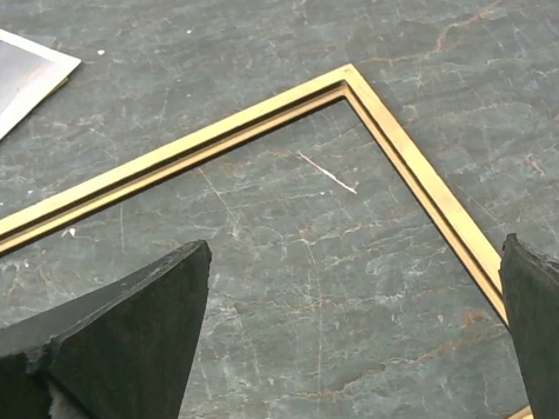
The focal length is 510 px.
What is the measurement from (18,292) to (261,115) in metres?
0.241

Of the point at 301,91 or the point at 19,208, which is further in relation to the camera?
the point at 19,208

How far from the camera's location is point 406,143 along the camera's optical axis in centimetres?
40.1

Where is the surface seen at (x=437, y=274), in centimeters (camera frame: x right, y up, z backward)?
(11.5, -4.8, -35.9)

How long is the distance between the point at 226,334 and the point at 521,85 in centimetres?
32.8

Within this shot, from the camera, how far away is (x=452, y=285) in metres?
0.352

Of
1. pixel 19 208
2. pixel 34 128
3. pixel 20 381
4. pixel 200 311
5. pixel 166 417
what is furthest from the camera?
pixel 34 128

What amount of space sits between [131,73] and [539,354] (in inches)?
20.43

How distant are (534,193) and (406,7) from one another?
253 millimetres

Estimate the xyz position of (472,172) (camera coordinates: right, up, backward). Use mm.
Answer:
(157, 30, -394)

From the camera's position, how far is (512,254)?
0.129 metres

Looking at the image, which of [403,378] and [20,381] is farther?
[403,378]

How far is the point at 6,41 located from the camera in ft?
2.028

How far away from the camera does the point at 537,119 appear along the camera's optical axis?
15.94 inches

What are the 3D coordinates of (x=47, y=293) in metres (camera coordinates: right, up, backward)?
(-0.179, -0.066, -0.433)

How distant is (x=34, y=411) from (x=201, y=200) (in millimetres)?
371

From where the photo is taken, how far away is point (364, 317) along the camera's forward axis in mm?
357

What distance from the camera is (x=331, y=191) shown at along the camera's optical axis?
418 millimetres

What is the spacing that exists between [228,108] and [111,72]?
15.0 centimetres

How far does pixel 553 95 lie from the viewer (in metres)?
0.413

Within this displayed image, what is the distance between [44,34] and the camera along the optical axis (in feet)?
2.036

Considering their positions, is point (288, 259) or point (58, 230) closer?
point (288, 259)

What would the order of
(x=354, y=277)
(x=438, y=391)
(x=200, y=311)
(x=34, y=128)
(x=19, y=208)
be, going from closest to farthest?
(x=200, y=311), (x=438, y=391), (x=354, y=277), (x=19, y=208), (x=34, y=128)
